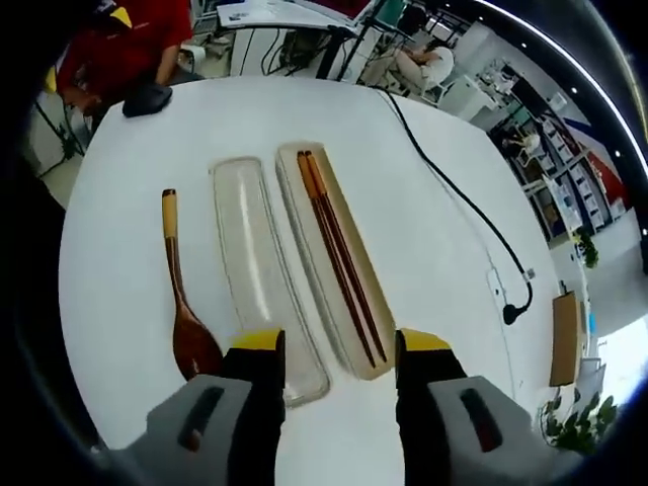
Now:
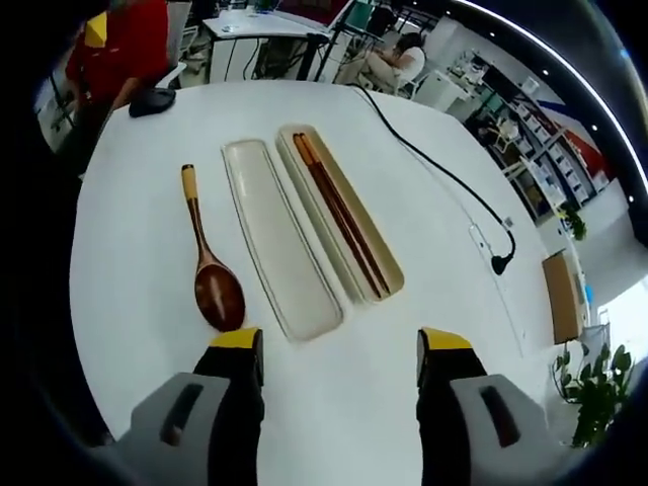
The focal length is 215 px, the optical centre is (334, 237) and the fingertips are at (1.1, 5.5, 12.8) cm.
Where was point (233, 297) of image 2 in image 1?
[210, 358]
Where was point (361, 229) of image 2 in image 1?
[362, 281]
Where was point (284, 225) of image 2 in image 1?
[272, 274]
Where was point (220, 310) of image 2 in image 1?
[196, 370]
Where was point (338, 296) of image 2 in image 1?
[325, 361]
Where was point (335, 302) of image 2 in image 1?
[321, 368]
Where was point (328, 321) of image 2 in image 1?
[313, 389]
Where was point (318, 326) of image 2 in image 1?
[302, 394]
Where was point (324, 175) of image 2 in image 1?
[328, 210]
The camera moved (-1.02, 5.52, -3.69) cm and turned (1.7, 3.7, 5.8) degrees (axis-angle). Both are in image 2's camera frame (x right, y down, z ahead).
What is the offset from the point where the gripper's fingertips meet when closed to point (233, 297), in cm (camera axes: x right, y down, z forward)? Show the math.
Match in image 1: (210, 358)
Lens distortion: too large to triangulate
Depth ≈ 14.4 cm
Right of the camera ≈ -7.6 cm
Down from the camera ≈ 4.5 cm
Offset = (right, down, depth) − fingertips = (-7.6, 4.5, 14.4) − (1.1, 5.5, 12.8) = (-8.7, -1.0, 1.6) cm
Between the fingers? no
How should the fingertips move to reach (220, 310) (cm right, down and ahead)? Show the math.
Match in image 1: (196, 370)
Lens distortion: too large to triangulate
Depth ≈ 13.4 cm
Right of the camera ≈ -8.3 cm
Down from the camera ≈ 5.3 cm
Offset = (right, down, depth) − fingertips = (-8.3, 5.3, 13.4) − (1.1, 5.5, 12.8) = (-9.4, -0.2, 0.6) cm
Between the fingers? no
